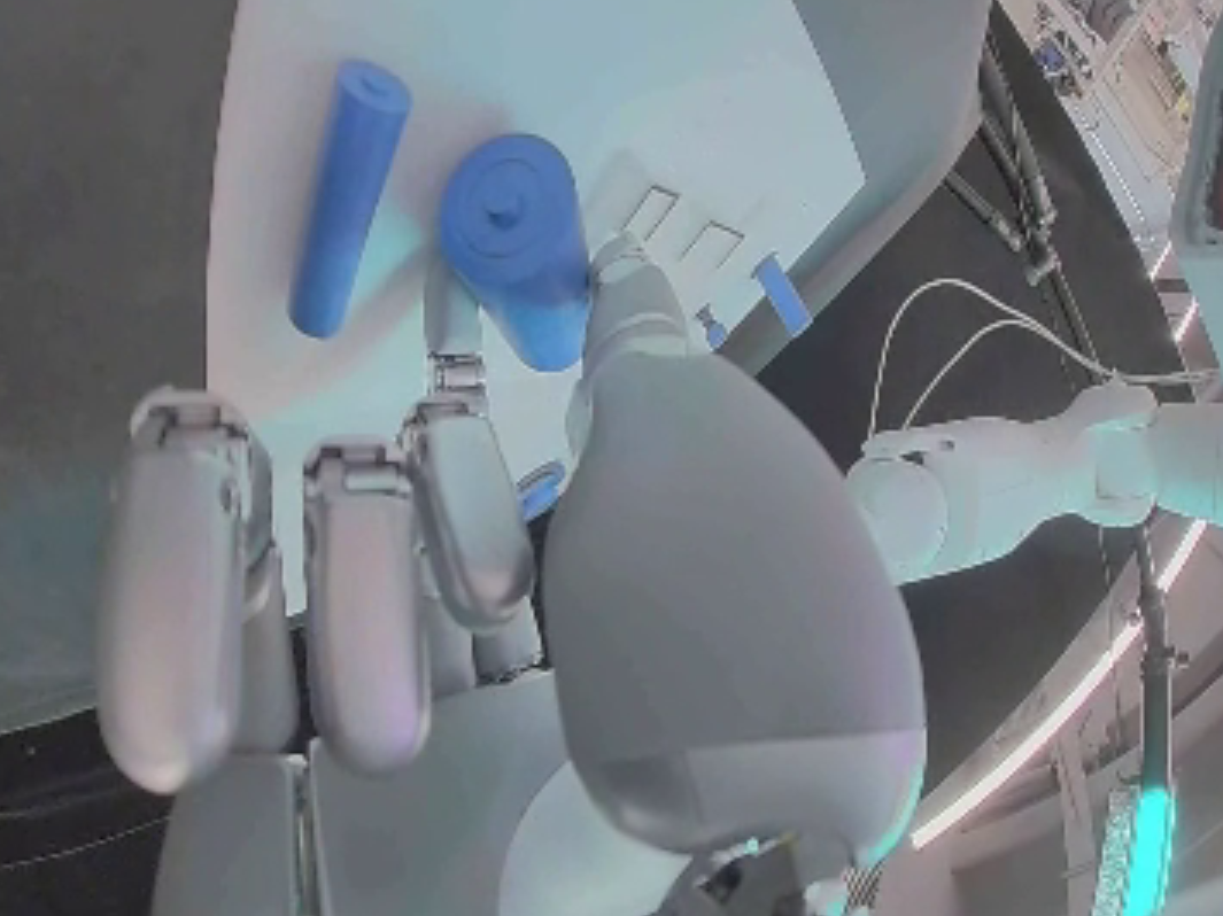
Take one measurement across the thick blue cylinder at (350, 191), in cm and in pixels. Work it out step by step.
Physical span: about 5.0 cm
Edges: (318, 337), (378, 68)
Span in the image = sqrt((378 - 318)^2 + (337 - 68)^2) = 276 px
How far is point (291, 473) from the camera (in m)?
0.163
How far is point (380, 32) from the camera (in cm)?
7.2
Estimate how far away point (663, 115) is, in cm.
13.0
